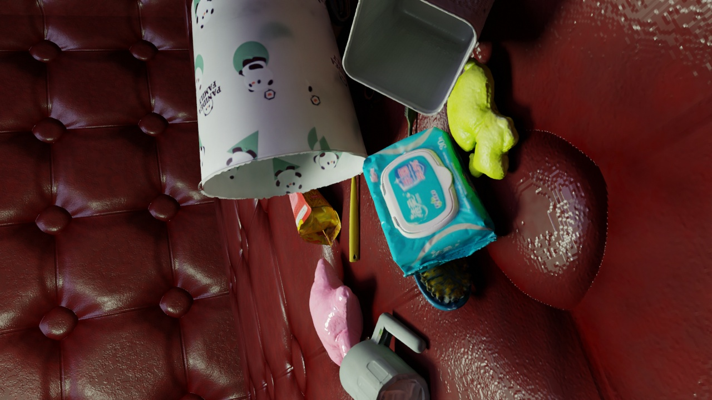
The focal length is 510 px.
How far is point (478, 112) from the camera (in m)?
0.436
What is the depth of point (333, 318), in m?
0.804
